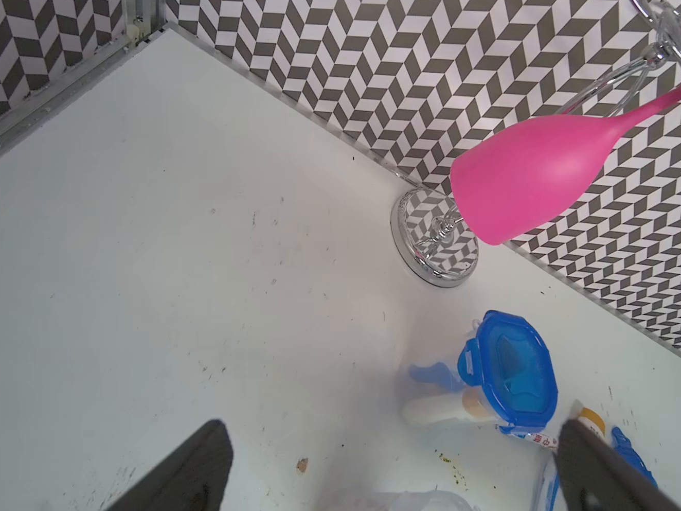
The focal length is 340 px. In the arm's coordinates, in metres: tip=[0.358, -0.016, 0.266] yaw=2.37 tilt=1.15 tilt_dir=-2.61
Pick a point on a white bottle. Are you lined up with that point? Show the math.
White bottle: pixel (435, 408)
Going straight down, the gripper lands at: (219, 473)
Error right in the image: about 0.165 m
Error up in the image: about 0.047 m
Image right, in the arm's axes = (cos(yaw), sin(yaw)) = (cos(2.37), sin(2.37)) = (-0.717, 0.697)
Image up, in the arm's axes = (-sin(yaw), cos(yaw)) = (-0.697, -0.717)
Move = error right * image right + error up * image up = 0.165 * (-0.717, 0.697) + 0.047 * (-0.697, -0.717) = (-0.151, 0.081) m
New position = tip + move = (0.358, -0.016) + (-0.151, 0.081) = (0.207, 0.065) m
Length of the move = sqrt((-0.151)^2 + 0.081^2) = 0.171 m
Lined up (within 0.02 m)? 0.171 >= 0.02, so no
